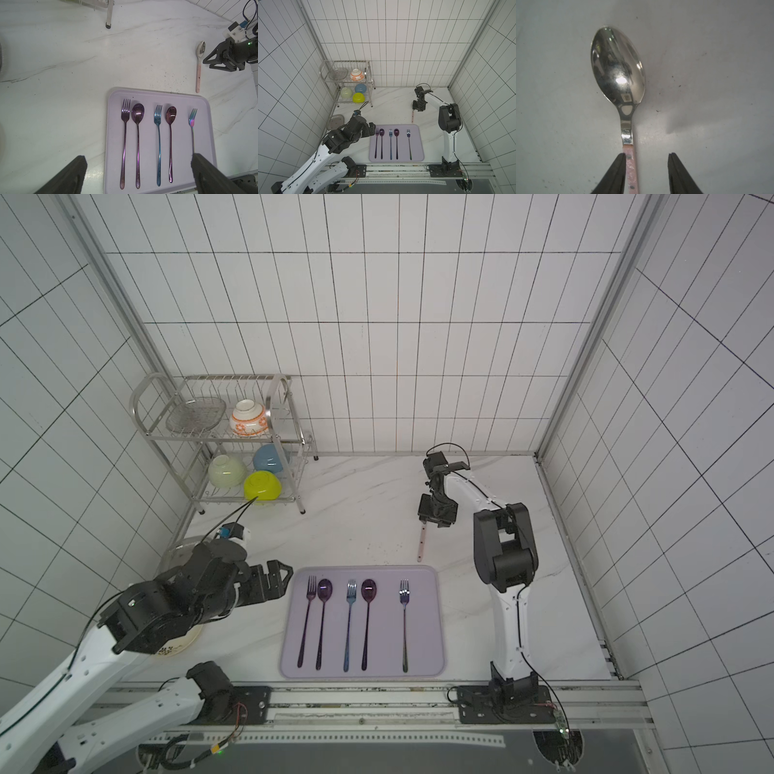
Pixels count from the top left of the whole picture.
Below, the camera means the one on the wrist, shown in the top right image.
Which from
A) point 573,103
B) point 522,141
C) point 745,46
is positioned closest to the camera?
point 745,46

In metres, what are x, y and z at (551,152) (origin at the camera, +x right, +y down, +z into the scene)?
(-0.122, 0.068, 0.147)

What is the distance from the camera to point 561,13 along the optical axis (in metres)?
0.093

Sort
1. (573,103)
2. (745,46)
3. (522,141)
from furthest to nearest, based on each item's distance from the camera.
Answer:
1. (522,141)
2. (573,103)
3. (745,46)

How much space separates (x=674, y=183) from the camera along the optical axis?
79mm

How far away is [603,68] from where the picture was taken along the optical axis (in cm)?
8.3

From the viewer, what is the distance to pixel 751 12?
0.237ft

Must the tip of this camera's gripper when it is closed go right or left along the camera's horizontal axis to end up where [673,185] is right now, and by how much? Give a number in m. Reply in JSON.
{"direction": "right", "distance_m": 0.018}

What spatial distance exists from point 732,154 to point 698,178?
0.146 feet

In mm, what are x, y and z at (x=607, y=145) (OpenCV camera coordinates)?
(-43, 52, 128)

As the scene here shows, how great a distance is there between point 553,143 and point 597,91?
3.80 inches

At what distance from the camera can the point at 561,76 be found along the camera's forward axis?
0.363 ft

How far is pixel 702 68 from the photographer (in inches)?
3.45

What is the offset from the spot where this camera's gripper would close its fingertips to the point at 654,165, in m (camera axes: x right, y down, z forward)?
(0.007, 0.023, 0.031)

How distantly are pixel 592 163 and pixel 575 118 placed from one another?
6.0cm

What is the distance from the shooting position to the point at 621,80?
0.276 feet

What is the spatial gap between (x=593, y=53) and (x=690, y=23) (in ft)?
0.246

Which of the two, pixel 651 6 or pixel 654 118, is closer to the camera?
pixel 651 6

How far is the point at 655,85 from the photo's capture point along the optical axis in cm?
9.8

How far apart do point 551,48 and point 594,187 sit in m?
0.169

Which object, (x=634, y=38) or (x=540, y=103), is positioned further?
(x=540, y=103)

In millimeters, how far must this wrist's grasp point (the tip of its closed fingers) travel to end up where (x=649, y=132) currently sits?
24

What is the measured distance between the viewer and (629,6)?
0.276 ft

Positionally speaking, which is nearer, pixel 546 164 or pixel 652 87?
pixel 652 87

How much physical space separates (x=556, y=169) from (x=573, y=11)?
7.23 inches

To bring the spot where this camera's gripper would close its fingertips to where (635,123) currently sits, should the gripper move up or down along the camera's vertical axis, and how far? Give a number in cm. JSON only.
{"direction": "up", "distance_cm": 2.5}

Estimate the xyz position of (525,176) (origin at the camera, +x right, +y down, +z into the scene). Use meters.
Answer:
(-0.183, 0.114, 0.173)
